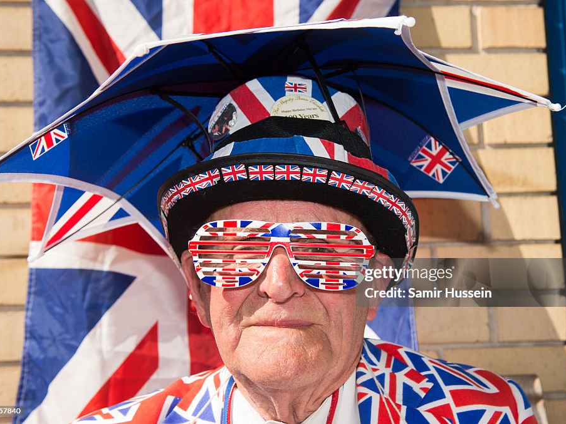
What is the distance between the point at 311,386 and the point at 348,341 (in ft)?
0.49

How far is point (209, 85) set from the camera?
170cm

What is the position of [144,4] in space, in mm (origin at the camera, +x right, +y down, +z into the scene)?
(-518, -778, 2091)

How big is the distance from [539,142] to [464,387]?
3.74 feet

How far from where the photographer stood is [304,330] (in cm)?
136

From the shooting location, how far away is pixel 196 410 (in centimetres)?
165

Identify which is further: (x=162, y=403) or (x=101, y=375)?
(x=101, y=375)

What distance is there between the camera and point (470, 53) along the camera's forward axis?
91.4 inches

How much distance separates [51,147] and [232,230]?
56 centimetres

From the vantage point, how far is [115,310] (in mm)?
2095

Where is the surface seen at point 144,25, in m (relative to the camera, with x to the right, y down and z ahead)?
(-0.52, -0.70, 2.09)

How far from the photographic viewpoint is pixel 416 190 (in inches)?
77.4

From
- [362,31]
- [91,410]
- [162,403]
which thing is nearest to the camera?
[362,31]

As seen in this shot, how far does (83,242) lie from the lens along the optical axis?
2097 millimetres

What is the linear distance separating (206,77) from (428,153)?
754 mm

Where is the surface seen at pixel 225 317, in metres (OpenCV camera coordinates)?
(-0.14, 0.27, 1.41)

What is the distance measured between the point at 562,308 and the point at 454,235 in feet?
1.72

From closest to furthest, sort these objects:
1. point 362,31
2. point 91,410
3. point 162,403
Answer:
1. point 362,31
2. point 162,403
3. point 91,410

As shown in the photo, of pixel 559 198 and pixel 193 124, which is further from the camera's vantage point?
pixel 559 198

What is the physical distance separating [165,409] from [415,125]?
3.82 feet

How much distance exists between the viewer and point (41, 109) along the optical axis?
2.06 metres

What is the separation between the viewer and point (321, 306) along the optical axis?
1390 mm

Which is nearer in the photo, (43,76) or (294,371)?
(294,371)
